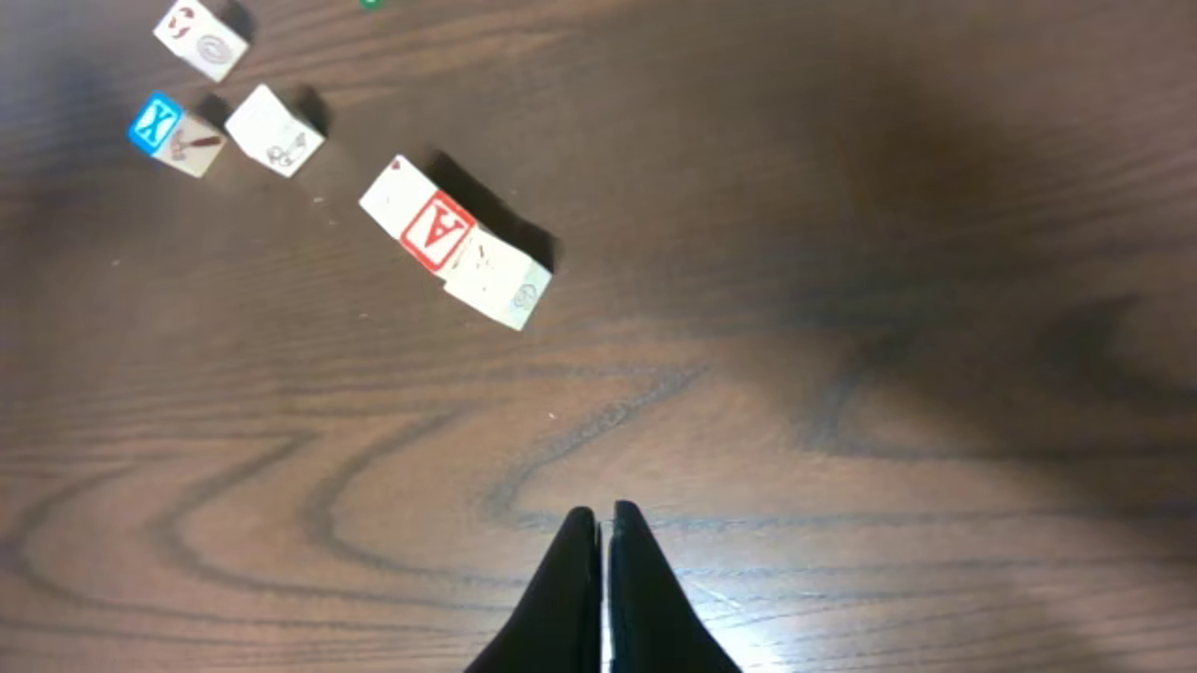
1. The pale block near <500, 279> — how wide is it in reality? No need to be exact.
4 centimeters
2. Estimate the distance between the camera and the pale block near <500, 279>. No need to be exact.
26 centimeters
